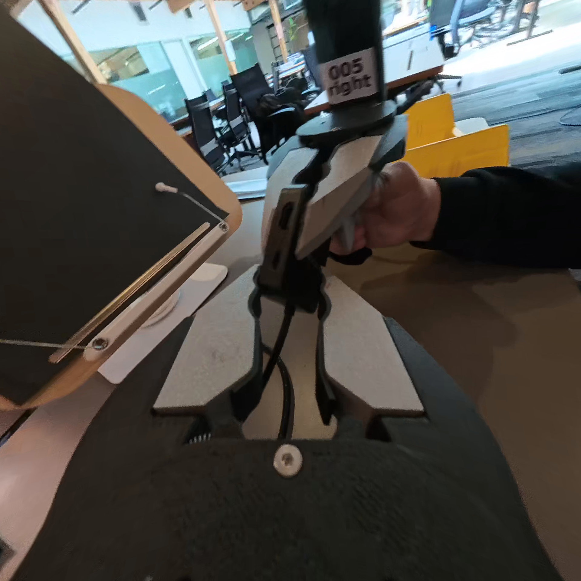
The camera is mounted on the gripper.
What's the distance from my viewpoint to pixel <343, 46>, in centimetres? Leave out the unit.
16.3
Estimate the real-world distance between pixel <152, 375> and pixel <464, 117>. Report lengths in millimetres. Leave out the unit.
3596
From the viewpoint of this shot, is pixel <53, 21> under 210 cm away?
No
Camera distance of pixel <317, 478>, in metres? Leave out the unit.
0.047
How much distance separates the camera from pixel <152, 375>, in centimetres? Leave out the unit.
7.2
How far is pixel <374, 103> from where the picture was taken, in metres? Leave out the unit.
0.184
